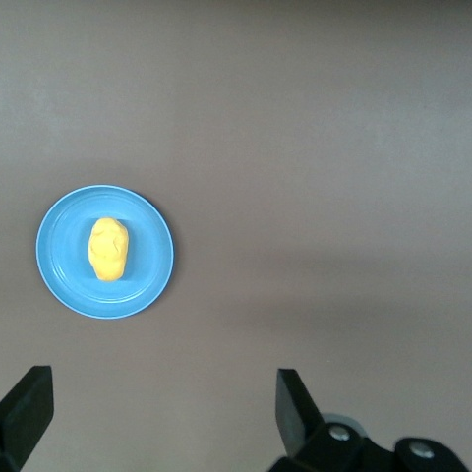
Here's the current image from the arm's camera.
The gap from the gripper tips to the light-blue plate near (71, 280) is around 43.8 cm.
